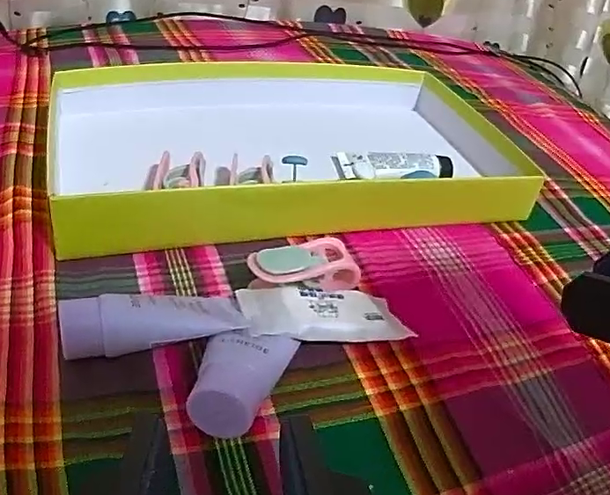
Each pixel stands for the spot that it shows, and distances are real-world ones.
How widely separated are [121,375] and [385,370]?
0.105 metres

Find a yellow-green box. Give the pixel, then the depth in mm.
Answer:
(295, 223), 267 mm

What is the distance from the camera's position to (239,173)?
0.280 meters

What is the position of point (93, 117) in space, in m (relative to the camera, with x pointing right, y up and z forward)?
(-0.137, 0.089, 0.334)

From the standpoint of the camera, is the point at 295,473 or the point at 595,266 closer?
the point at 295,473

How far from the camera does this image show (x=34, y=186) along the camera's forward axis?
267 millimetres

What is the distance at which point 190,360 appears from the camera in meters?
0.203

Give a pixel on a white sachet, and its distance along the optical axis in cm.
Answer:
(321,311), 21.8 cm

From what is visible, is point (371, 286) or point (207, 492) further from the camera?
point (371, 286)

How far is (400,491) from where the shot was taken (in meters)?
0.175

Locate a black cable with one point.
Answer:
(232,47)

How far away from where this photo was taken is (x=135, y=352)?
0.200m

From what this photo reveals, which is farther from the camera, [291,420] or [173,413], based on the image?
[173,413]

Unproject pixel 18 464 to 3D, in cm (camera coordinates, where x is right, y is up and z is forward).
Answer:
(-9.4, -7.2, 15.3)

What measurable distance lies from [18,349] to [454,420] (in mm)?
175

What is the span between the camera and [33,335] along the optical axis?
0.643 feet

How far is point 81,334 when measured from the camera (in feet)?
0.588

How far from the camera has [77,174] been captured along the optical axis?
0.281m

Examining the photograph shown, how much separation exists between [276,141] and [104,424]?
0.725ft

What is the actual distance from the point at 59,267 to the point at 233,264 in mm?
80
